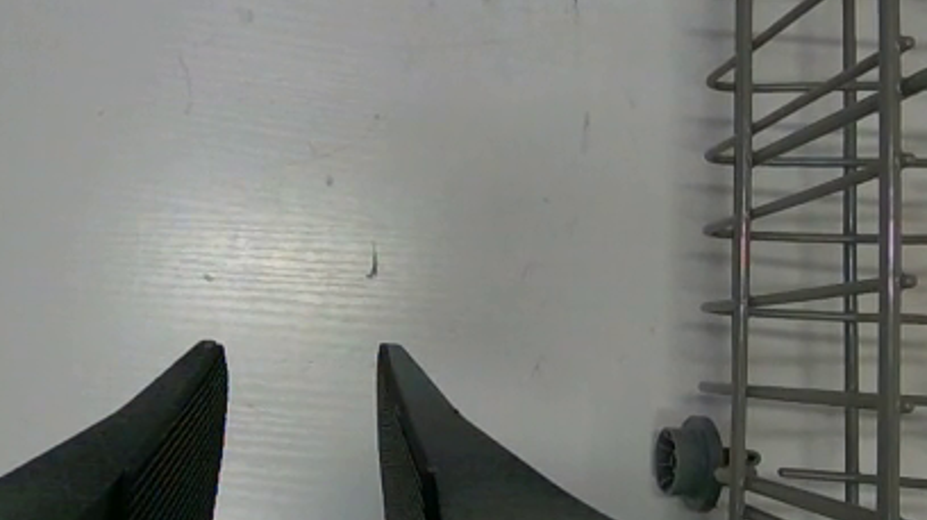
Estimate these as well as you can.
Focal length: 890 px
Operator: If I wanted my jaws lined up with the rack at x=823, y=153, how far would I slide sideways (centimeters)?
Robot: right: 21.1 centimeters
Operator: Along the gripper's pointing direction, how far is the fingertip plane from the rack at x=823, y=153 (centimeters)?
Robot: 19.3 centimeters
